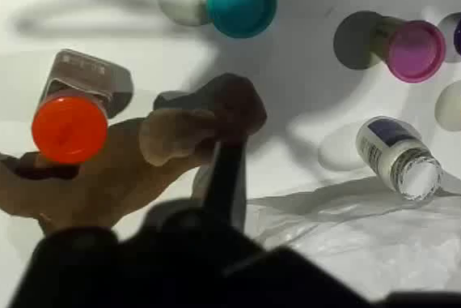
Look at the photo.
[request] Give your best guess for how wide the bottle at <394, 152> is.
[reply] 45 millimeters
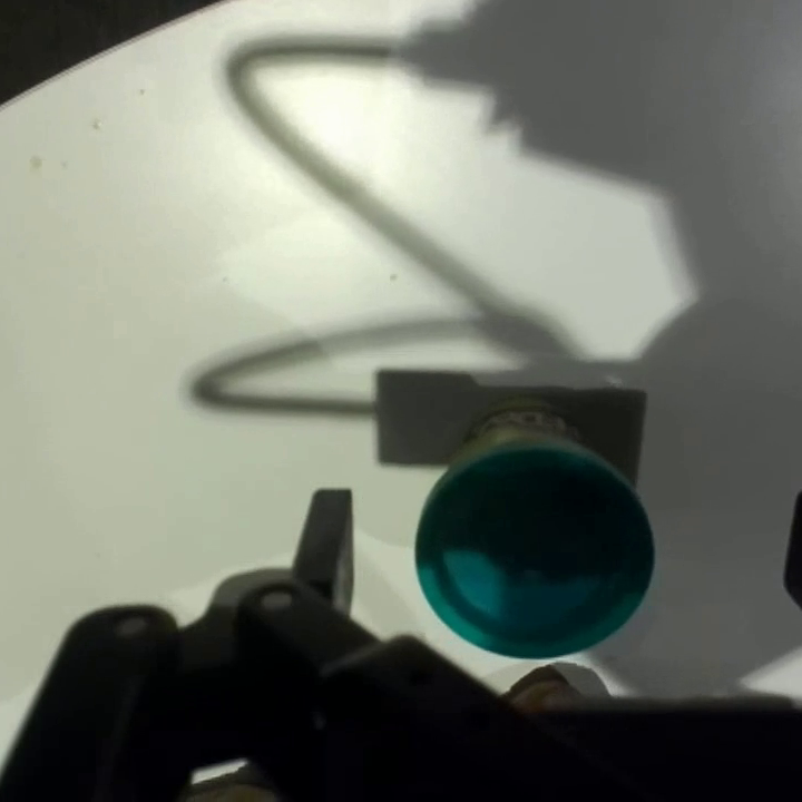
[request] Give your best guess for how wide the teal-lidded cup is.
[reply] 52 millimeters
